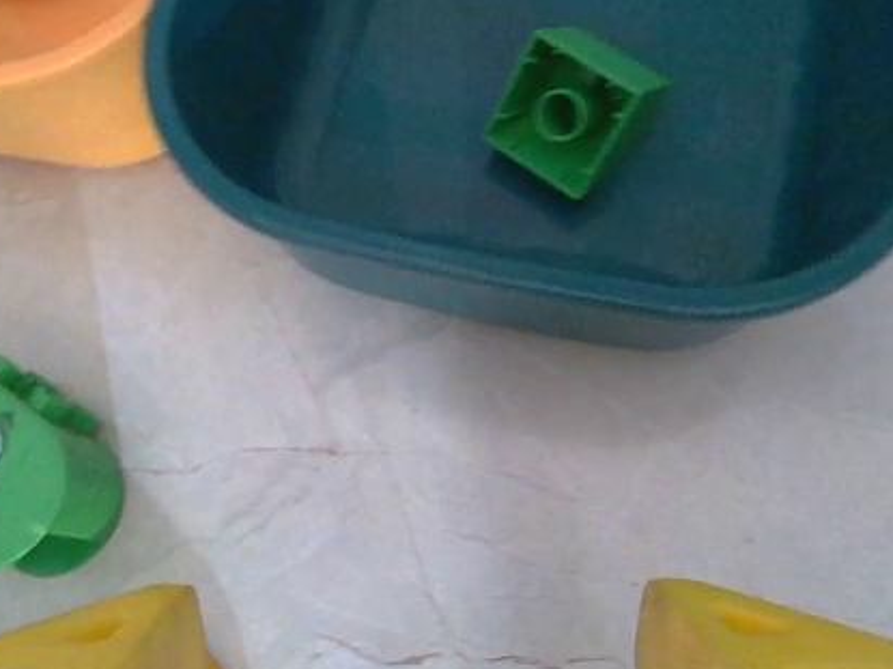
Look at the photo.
To be level with the green brick located at (577, 110), the gripper must still advance 15.2cm.
The planar move that aligns the end effector with the green brick located at (577, 110) is 4.3cm right and 2.2cm up.
